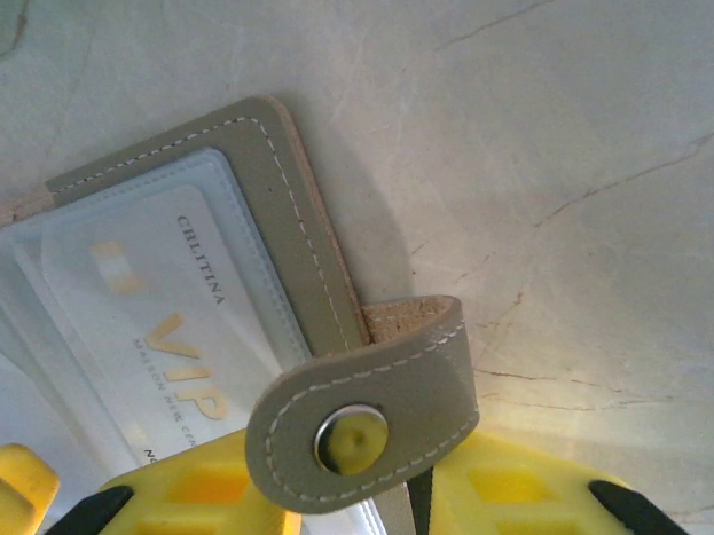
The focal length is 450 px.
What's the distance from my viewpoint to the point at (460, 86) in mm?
64 mm

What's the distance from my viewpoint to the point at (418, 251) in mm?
76 mm

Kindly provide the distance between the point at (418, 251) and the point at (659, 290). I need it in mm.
36 mm

